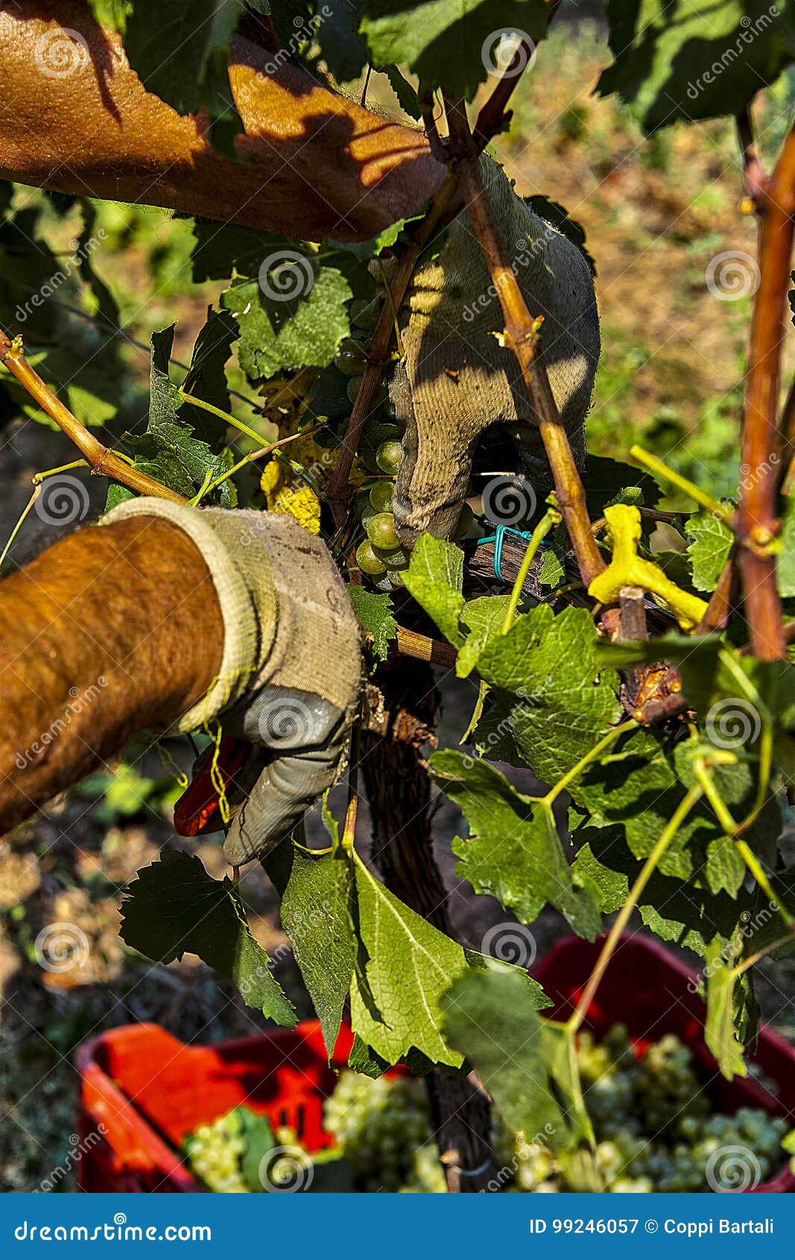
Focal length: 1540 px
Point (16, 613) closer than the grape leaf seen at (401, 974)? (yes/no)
yes
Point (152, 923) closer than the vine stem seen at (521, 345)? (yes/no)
no
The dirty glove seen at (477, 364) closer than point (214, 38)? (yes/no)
no
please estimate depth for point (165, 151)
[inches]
Roughly 28 in.
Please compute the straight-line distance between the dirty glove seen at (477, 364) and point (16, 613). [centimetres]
Somewhere around 27 cm.
